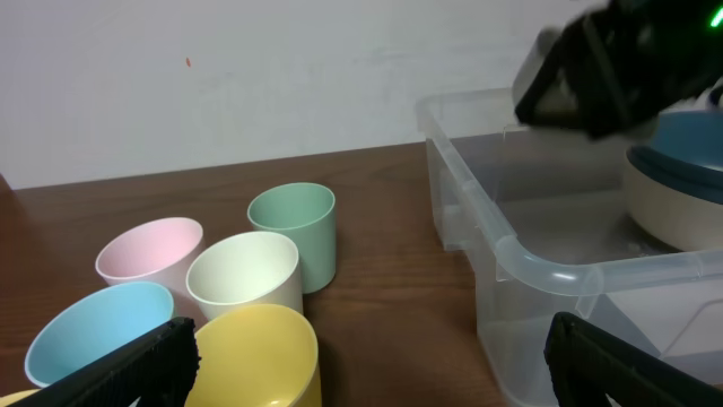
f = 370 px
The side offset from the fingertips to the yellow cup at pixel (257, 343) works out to 6.6 cm to the left.
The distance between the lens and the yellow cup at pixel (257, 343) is 22.6 cm.
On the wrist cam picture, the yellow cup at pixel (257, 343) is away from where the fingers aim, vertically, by 10.5 cm down.
